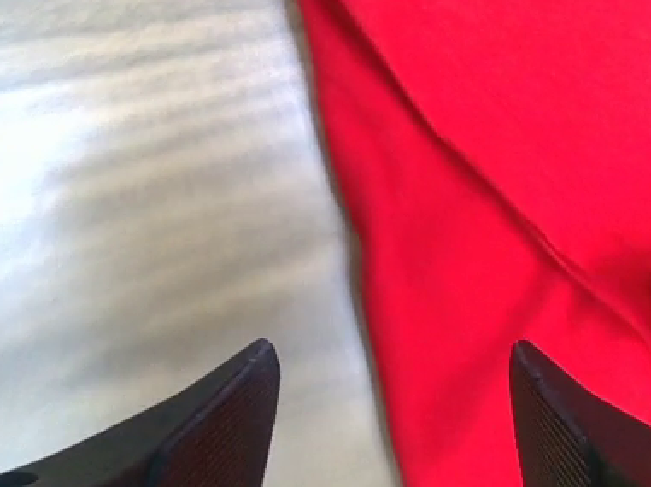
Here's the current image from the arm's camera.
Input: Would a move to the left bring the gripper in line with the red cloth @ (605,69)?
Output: no
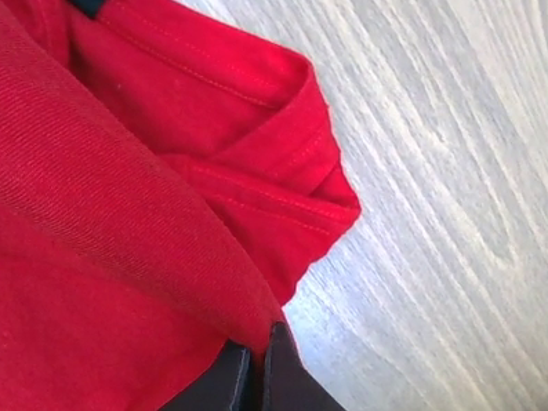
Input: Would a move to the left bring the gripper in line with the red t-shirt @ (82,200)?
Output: yes
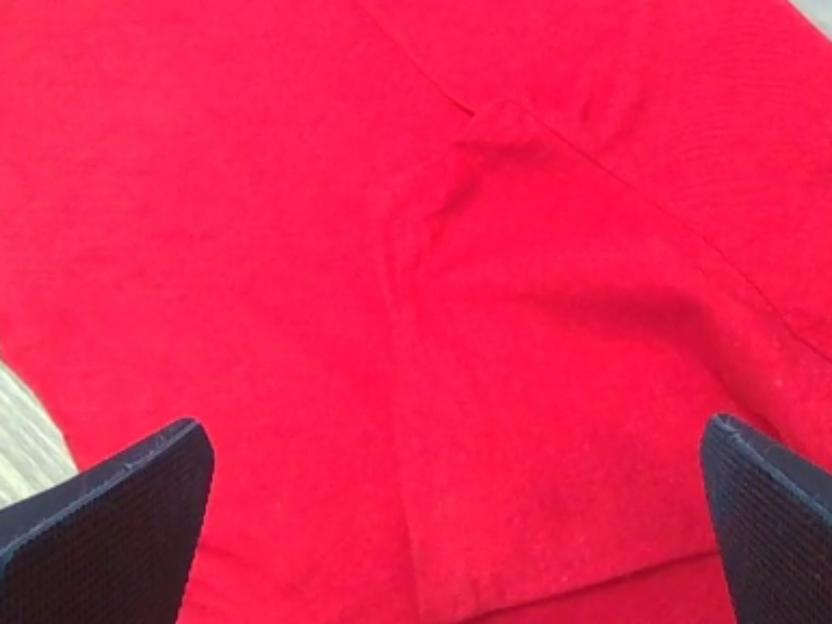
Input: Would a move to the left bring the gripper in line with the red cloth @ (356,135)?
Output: yes
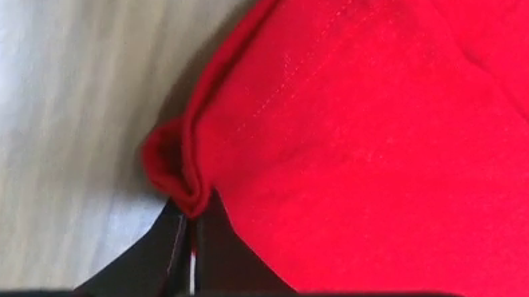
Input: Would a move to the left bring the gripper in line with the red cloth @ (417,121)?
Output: no
